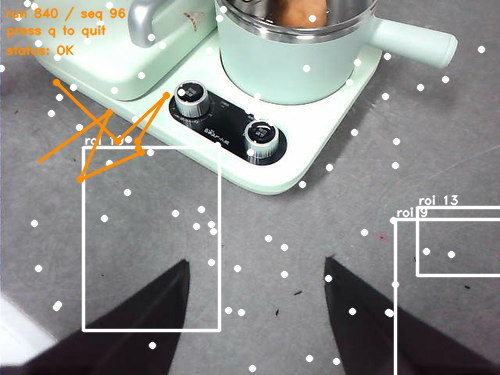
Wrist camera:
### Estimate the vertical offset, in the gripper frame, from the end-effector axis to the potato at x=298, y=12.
up: 10.3 cm

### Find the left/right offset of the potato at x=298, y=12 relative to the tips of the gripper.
right: 3.9 cm

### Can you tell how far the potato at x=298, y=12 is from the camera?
32.8 cm

